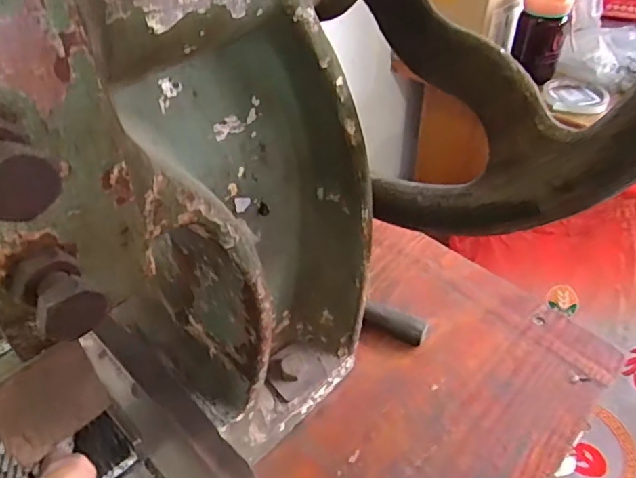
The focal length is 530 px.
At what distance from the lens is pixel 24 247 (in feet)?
0.500

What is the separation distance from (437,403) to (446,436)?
2.6cm

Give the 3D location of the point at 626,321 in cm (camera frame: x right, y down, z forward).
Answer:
(41.2, 10.9, 71.7)

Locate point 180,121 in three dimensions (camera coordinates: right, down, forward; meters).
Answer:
(-0.070, -0.060, 0.267)

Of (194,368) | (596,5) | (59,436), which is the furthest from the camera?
(596,5)

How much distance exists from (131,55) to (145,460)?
0.687ft

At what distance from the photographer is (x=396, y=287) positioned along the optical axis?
0.513 meters

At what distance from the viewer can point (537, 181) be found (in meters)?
0.295

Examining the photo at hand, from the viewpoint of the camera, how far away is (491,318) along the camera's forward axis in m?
0.478

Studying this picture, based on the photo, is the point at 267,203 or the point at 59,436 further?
the point at 267,203

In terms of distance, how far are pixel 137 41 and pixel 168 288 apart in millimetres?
200

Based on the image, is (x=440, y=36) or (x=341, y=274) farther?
(x=341, y=274)

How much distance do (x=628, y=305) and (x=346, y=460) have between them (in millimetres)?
510

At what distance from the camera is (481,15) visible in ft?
2.425

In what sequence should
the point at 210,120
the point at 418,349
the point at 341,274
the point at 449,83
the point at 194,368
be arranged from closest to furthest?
the point at 210,120, the point at 449,83, the point at 194,368, the point at 341,274, the point at 418,349

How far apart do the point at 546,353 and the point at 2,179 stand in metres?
0.442

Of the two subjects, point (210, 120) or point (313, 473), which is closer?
point (210, 120)

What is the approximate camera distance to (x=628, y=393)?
27.60 inches

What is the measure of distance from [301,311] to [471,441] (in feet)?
0.528

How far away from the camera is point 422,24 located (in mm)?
306

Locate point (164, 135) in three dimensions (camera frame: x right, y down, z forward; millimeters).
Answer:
(-77, -52, 264)

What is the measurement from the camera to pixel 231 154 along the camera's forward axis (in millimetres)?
306

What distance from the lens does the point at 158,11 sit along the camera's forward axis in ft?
0.641
